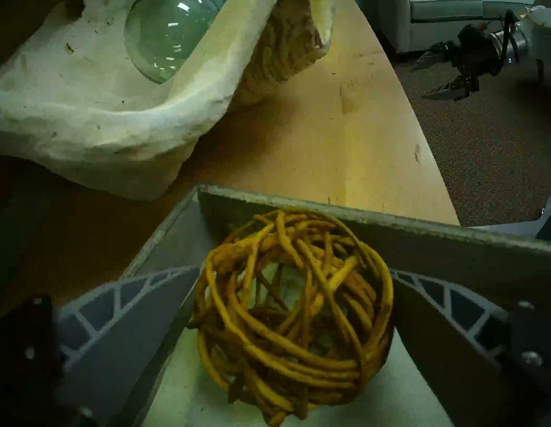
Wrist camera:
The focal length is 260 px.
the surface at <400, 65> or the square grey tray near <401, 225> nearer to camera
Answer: the square grey tray near <401, 225>
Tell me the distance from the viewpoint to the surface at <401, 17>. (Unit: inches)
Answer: ~63.0 in
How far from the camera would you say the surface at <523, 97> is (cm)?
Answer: ~128.2 cm
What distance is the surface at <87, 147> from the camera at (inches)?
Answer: ~3.6 in
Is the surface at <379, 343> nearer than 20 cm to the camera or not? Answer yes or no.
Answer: yes
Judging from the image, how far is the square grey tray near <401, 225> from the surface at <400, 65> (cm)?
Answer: ~230.1 cm
